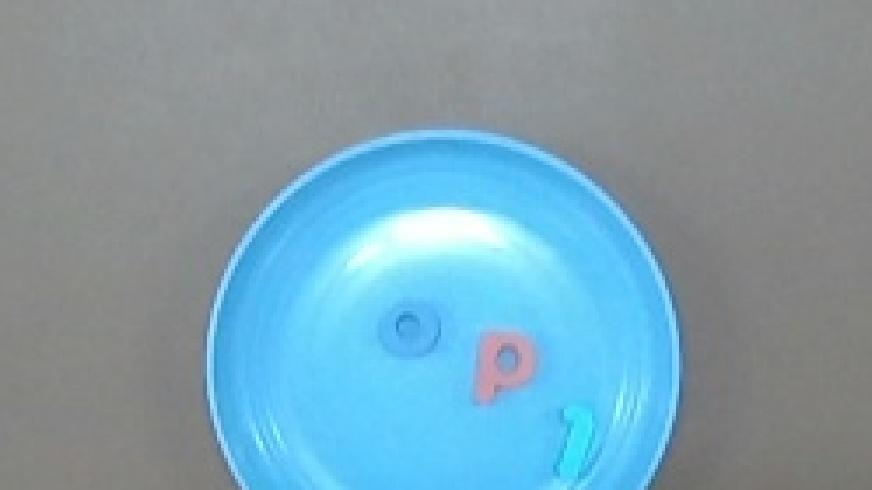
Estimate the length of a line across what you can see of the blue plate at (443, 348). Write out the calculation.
Actual size ~ 19.7 cm
Edge pixels: (208, 365), (681, 365)
Size in pixels = 681 - 208 = 473 px
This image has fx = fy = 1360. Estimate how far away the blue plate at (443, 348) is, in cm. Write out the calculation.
Distance = focal length * actual size / size in pixels = 1360 * 19.7 / 473 = 56.6 cm
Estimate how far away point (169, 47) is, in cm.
57.1
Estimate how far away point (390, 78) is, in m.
0.572
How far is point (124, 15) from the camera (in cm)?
56.9
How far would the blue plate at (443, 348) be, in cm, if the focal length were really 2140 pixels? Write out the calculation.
Distance = focal length * actual size / size in pixels = 2140 * 19.7 / 473 = 89.1 cm
